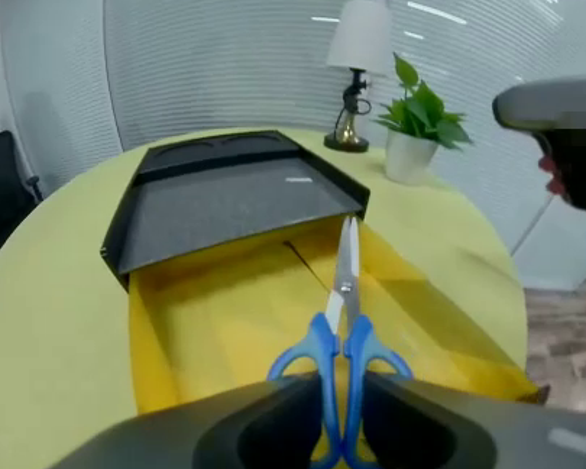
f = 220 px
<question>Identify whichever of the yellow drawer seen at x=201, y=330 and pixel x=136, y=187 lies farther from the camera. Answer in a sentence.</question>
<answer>Checking the yellow drawer seen at x=201, y=330 against pixel x=136, y=187, the farther from the camera turns out to be pixel x=136, y=187.</answer>
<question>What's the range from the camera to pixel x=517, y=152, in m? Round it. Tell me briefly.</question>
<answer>In camera coordinates, pixel x=517, y=152 has a depth of 0.63 m.</answer>
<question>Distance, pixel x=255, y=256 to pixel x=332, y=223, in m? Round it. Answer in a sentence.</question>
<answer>Taking depth into account, pixel x=255, y=256 and pixel x=332, y=223 are 0.08 m apart.</answer>
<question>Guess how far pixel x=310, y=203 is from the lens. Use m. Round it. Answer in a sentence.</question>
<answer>From where the picture was taken, pixel x=310, y=203 is about 0.20 m away.</answer>
